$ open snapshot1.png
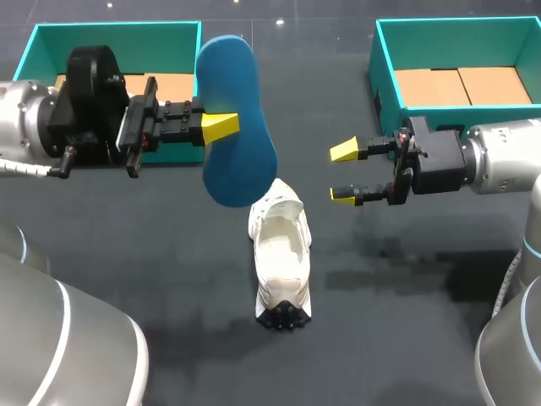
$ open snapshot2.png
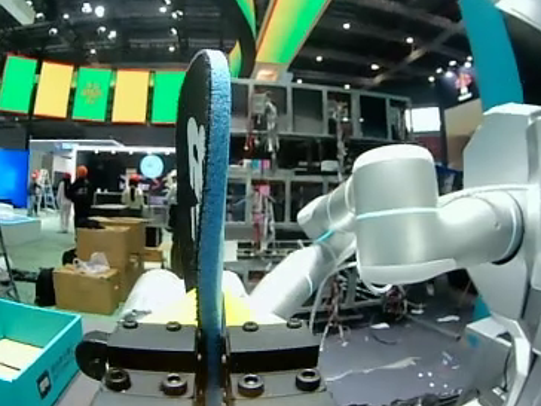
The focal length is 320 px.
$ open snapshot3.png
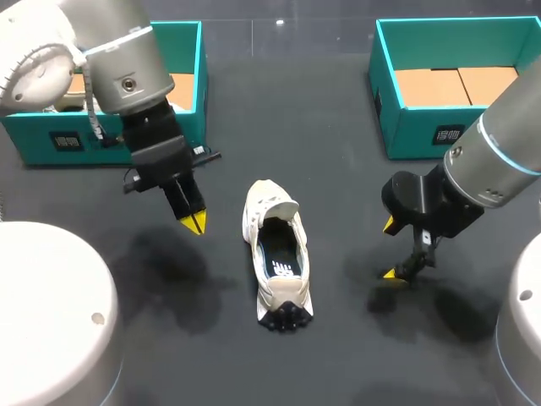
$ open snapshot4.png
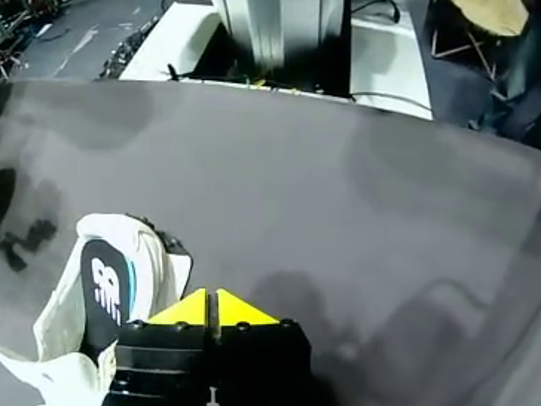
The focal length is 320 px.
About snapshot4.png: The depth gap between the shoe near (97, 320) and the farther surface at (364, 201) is 0.3 feet.
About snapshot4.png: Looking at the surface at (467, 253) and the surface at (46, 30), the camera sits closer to the surface at (467, 253).
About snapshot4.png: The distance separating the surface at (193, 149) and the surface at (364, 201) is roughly 0.7 feet.
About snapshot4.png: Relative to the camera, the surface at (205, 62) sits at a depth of 2.6 feet.
